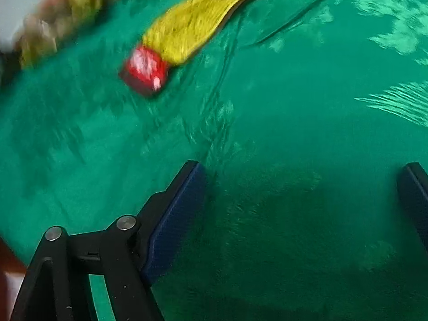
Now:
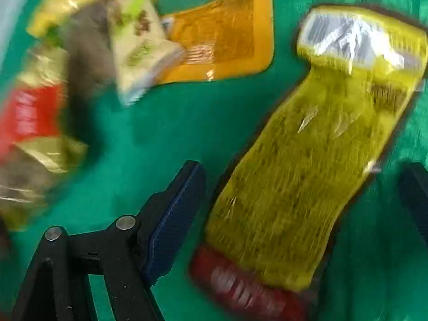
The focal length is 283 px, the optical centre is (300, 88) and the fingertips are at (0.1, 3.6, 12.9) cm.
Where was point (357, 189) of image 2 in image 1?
[225, 17]
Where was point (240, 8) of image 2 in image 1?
out of view
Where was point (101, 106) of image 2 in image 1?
[118, 2]
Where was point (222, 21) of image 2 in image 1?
out of view
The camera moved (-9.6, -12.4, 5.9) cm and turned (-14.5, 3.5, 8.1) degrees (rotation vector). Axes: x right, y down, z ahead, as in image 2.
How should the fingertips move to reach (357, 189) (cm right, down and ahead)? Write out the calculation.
Match in image 1: (225, 17)
Lens distortion: small
Without the rotation = (225, 17) rotated by (14.5, -3.5, -8.1) degrees = (182, -54)
Shift in y = -54 − 189 = -243 px
Pixels from centre = -54 − 88 = -142 px
Depth = (focal length × move down − pixels from centre × move ahead) ÷ shift = (283 × (-12.4) − (-142) × 5.9) ÷ (-243) = (-3509.2 − (-837.8)) ÷ (-243) = -2671.4 ÷ (-243) = 11.0 cm
Right of the camera ≈ 2.3 cm
Down from the camera ≈ 4.1 cm
From the fingertips = (right, down, depth) − fingertips = (2.3, 4.1, 11.0) − (0.1, 3.6, 12.9) = (2.2, 0.5, -1.9) cm
Between the fingers? maybe
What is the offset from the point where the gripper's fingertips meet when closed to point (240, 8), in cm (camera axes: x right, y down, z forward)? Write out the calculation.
Match in image 1: out of view, so can't triangulate
Depth ≈ 14.2 cm
Right of the camera ≈ -3.2 cm
Down from the camera ≈ -4.2 cm
From the fingertips = (right, down, depth) − fingertips = (-3.2, -4.2, 14.2) − (0.1, 3.6, 12.9) = (-3.3, -7.8, 1.3) cm
Between the fingers? no
